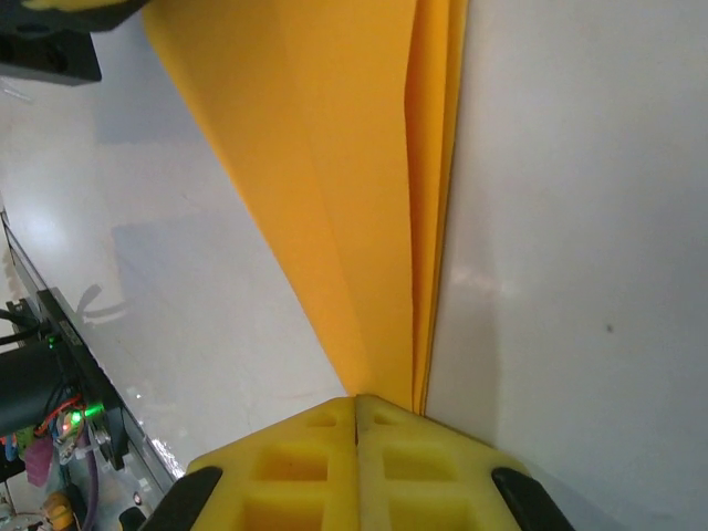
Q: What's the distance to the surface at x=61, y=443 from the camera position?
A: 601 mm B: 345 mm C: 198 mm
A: B
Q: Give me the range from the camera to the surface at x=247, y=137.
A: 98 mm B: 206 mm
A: A
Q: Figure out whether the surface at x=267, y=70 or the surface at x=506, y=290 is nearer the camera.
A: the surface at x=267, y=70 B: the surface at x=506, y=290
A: B
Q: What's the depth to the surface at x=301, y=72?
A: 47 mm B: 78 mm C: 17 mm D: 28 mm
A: B
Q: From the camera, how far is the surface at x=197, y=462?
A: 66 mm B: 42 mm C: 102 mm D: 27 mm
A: A
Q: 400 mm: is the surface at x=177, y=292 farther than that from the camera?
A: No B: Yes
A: A
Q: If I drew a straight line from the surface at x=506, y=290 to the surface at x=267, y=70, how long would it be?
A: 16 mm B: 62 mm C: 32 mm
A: B
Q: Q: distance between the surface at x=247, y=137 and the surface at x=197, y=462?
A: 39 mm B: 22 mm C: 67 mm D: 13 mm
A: C
